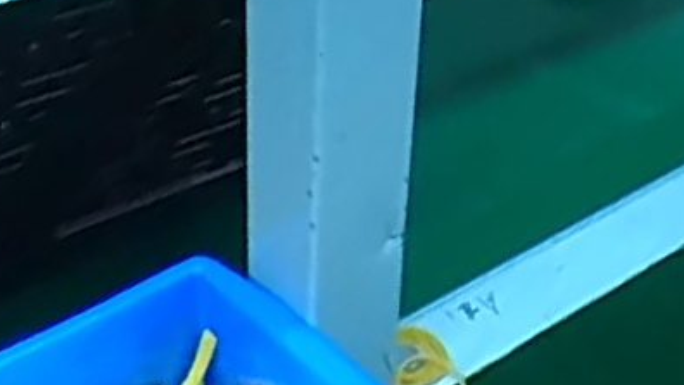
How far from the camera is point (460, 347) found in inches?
19.63

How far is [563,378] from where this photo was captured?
0.485 m

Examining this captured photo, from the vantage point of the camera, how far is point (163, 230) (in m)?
0.552

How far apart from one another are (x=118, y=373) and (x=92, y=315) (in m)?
0.023

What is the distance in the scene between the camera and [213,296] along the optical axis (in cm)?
42.7

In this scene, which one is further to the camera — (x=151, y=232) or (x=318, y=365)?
(x=151, y=232)

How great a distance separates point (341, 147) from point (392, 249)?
0.195 ft

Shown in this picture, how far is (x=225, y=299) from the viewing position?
1.382 feet

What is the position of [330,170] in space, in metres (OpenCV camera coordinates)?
(-0.003, -0.007, 0.373)

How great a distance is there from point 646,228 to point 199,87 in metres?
0.239

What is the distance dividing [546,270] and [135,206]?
0.189 m

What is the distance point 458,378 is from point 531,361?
0.105ft

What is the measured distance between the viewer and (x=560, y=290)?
531mm

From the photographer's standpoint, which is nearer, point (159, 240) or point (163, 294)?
point (163, 294)

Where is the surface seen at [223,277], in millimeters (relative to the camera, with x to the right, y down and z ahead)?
(-41, 30, 425)

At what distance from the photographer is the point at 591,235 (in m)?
0.575

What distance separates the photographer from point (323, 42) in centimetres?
34.8

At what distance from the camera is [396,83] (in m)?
0.377

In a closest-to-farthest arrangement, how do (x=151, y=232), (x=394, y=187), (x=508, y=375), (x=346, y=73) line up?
(x=346, y=73) → (x=394, y=187) → (x=508, y=375) → (x=151, y=232)

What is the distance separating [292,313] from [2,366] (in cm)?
10.3

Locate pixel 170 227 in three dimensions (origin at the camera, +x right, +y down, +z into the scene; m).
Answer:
(-0.078, 0.016, 0.552)

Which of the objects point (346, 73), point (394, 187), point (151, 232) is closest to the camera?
point (346, 73)

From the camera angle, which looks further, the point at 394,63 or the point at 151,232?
the point at 151,232
